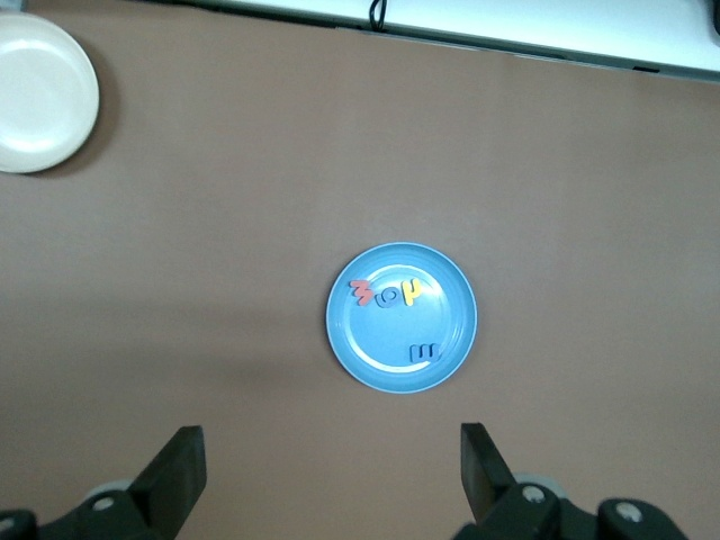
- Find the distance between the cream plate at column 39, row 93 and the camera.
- 22.0 in.
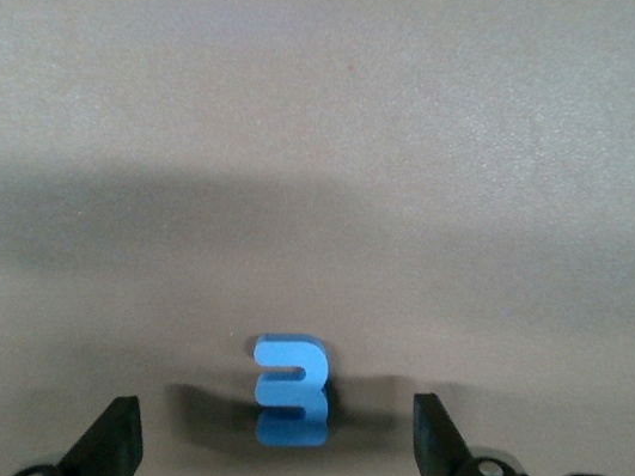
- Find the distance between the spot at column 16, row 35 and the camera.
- 5.7 in.
